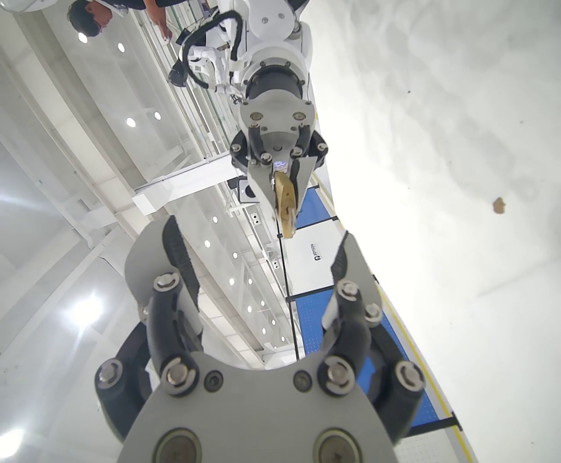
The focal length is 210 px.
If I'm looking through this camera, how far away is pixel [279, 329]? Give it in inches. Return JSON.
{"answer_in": 261.2}
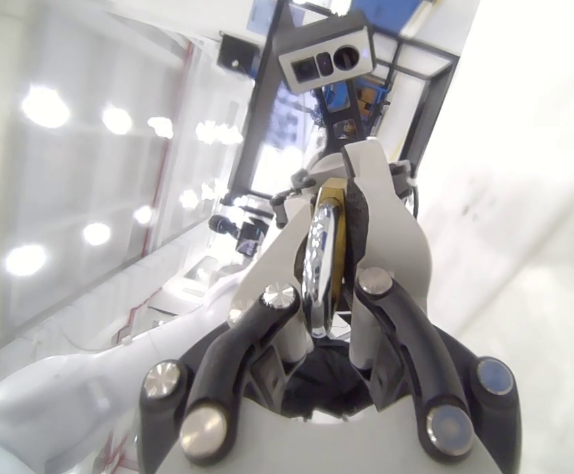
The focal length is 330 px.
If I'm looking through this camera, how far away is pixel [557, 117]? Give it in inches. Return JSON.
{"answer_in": 8.5}
